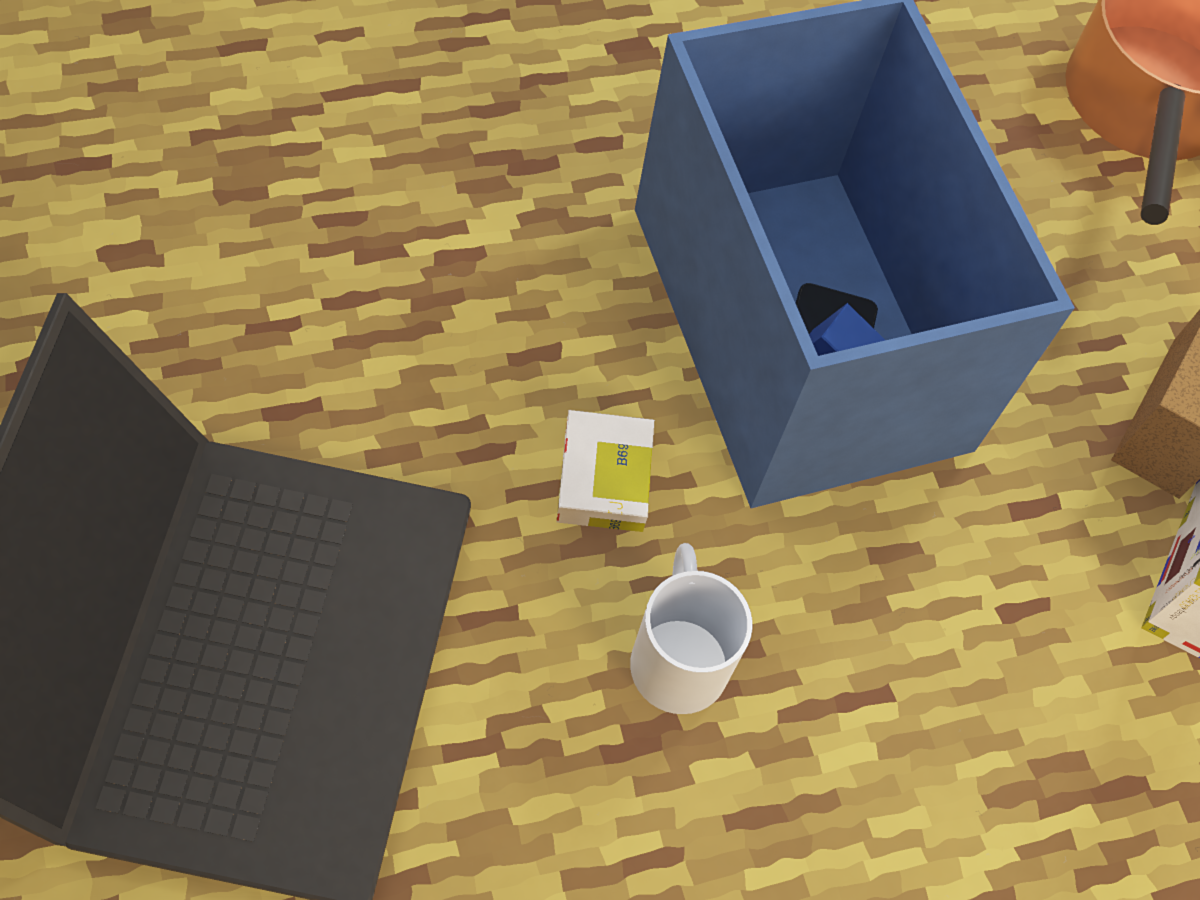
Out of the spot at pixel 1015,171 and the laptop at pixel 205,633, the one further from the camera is the spot at pixel 1015,171.
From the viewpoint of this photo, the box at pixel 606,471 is 3.8 feet away.
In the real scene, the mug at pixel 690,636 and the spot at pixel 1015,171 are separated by 1.8 feet, point to point.
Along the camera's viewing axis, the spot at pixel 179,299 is 4.0 feet out.
